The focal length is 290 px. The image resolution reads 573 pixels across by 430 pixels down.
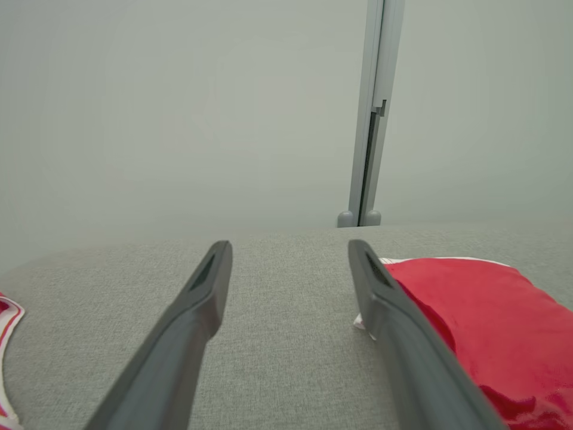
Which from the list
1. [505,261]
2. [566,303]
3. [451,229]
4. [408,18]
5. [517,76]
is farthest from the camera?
[517,76]

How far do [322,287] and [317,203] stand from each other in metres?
0.463

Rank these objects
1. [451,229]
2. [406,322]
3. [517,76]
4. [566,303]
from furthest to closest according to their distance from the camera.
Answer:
1. [517,76]
2. [451,229]
3. [566,303]
4. [406,322]

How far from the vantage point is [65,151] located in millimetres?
641

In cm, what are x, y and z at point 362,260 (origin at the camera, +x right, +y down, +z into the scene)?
(2.5, 1.5, 9.3)

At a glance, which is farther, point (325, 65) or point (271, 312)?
point (325, 65)

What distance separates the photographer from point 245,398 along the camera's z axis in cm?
19.0

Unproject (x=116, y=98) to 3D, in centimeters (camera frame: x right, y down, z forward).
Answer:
(-34.0, -23.4, 60.2)

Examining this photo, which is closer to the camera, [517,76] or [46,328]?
[46,328]

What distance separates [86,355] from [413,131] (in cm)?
69.9

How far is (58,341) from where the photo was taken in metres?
0.243

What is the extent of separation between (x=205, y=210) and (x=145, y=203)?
0.454ft

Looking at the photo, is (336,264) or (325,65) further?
(325,65)

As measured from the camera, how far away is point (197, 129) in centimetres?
64.0

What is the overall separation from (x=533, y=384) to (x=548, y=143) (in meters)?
0.807

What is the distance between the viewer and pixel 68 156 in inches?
25.43

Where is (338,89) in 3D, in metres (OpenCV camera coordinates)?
(0.110, -0.263, 0.622)

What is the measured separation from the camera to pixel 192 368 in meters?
0.066

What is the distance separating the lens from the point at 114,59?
0.571 meters

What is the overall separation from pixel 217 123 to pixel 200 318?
61.9 cm

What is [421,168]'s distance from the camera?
27.86 inches

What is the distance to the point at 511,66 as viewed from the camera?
0.611 metres

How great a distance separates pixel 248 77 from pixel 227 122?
10.0 centimetres
